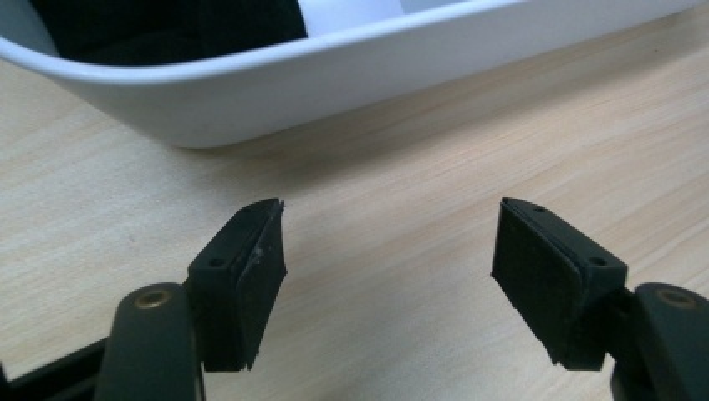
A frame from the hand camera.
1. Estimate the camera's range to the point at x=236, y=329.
6.9 cm
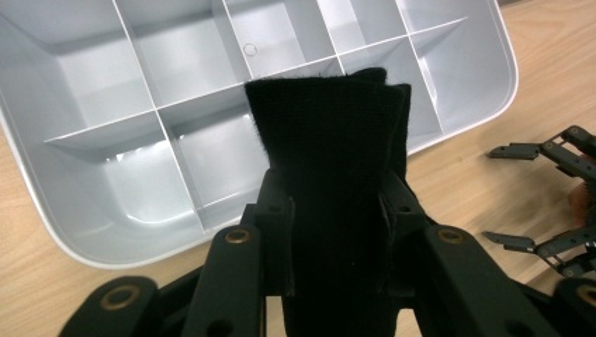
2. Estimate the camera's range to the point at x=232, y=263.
6.3 cm
